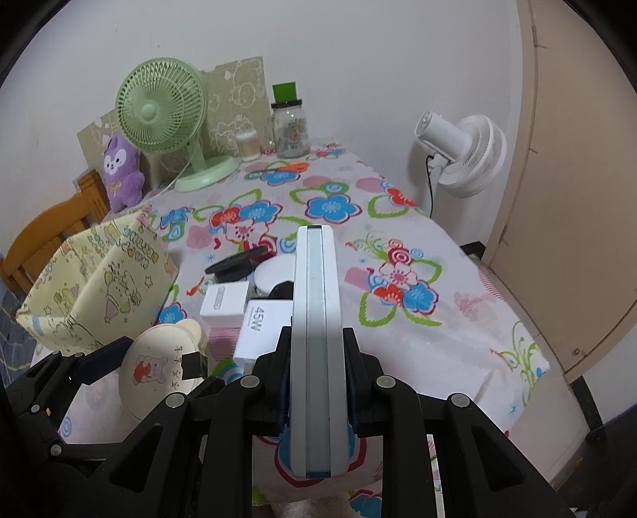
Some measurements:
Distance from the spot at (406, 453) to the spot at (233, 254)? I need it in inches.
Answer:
around 11.3 in
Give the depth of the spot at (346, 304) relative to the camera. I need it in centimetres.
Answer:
around 22.4 cm
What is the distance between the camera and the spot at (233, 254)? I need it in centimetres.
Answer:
around 29.3 cm
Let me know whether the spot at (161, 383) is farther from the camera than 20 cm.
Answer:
no
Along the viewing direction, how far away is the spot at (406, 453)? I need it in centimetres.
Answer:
around 4.6 cm
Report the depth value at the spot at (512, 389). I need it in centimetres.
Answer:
around 13.3 cm
